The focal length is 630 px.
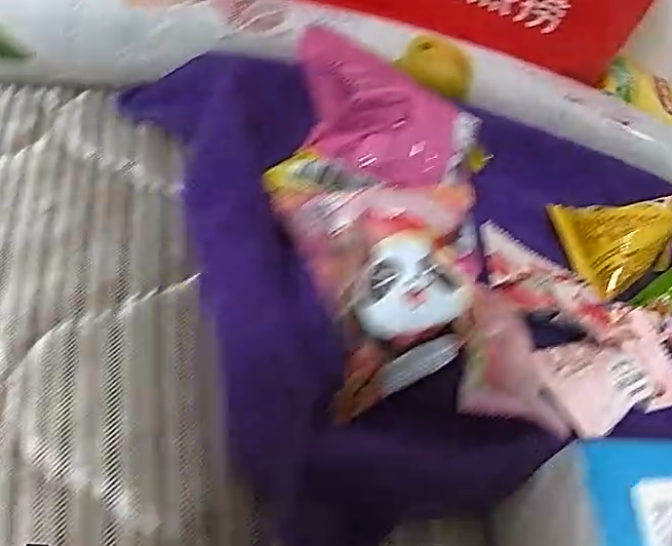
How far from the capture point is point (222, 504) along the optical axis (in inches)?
7.47

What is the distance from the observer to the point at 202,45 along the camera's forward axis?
0.280 meters

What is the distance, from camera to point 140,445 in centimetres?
19.2

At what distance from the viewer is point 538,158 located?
14.35 inches

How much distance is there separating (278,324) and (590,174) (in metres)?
0.272

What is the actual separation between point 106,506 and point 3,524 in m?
0.033

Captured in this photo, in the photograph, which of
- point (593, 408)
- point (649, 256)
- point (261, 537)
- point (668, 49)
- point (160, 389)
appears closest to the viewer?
point (261, 537)

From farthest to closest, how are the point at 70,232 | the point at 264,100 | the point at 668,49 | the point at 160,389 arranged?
the point at 668,49, the point at 264,100, the point at 70,232, the point at 160,389

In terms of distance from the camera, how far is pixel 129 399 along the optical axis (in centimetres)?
20.2

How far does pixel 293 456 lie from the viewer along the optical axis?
0.165 meters

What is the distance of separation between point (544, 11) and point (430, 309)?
0.834ft

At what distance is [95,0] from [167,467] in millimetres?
209

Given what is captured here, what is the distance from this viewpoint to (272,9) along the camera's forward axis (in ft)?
0.940

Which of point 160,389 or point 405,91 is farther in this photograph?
point 405,91

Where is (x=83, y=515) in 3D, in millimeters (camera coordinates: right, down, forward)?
(-76, 73, 170)

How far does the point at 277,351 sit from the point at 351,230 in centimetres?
6.2

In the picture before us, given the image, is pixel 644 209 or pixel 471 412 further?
pixel 644 209

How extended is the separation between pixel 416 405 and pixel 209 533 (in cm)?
8.5

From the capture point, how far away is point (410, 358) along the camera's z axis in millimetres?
214

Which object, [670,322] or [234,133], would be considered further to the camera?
[670,322]

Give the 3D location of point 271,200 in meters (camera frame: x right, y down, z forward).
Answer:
(-0.024, -0.028, 0.244)

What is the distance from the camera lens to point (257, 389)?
0.174 meters

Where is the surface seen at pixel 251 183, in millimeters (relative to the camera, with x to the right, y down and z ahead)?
(-31, -34, 236)
